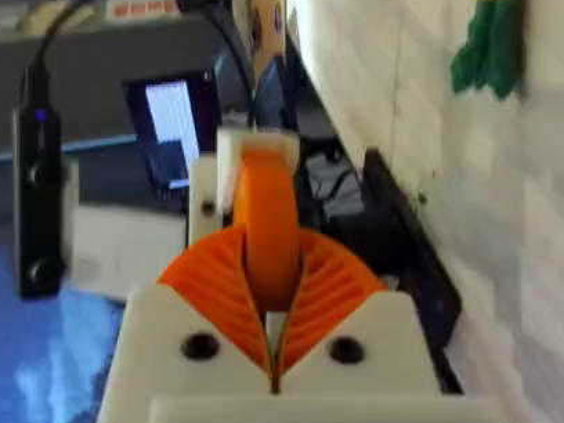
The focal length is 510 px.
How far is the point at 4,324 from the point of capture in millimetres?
2476

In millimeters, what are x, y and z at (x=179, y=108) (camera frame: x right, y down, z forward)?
(-396, -395, 1922)

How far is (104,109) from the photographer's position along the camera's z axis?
9.729 feet

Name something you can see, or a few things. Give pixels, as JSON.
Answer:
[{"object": "holder", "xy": [255, 155]}, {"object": "orange wedge", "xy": [267, 238]}]

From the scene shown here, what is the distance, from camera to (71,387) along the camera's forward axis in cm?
230.3

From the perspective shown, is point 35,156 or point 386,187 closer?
point 35,156

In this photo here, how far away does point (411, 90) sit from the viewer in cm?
42.3

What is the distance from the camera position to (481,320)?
14.39 inches

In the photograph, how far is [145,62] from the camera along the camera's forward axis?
2859mm

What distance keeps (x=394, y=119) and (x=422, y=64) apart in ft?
0.25

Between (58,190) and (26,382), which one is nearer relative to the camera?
(58,190)

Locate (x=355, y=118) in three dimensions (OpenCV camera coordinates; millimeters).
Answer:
(83, -106, 576)

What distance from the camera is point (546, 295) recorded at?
11.47 inches

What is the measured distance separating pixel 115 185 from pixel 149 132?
1.02 meters

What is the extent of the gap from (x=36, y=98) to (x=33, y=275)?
0.11 metres

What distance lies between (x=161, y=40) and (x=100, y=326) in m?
1.59

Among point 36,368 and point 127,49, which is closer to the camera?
point 36,368

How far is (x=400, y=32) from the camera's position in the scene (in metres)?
0.43
